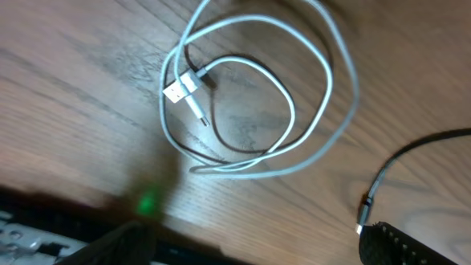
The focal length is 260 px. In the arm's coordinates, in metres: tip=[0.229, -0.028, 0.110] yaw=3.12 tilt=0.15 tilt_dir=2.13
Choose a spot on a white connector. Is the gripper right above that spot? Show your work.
White connector: at (177, 91)
Where the gripper would land: (244, 101)
Error right in the image ≈ -0.047 m
Error up in the image ≈ 0.010 m
Image right, in the arm's axes = (cos(yaw), sin(yaw)) = (cos(3.12), sin(3.12)) = (-1.000, 0.022)
Image up, in the arm's axes = (-sin(yaw), cos(yaw)) = (-0.022, -1.000)
Move = error right · image right + error up · image up = -0.047 · (-1.000, 0.022) + 0.010 · (-0.022, -1.000) = (0.047, -0.011) m
Target = tip + move = (0.229, -0.028) + (0.047, -0.011) = (0.276, -0.039) m
Distance to move = √(0.047² + (-0.011)²) = 0.048 m
Lined up (within 0.02 m)? 0.048 ≥ 0.02, so no
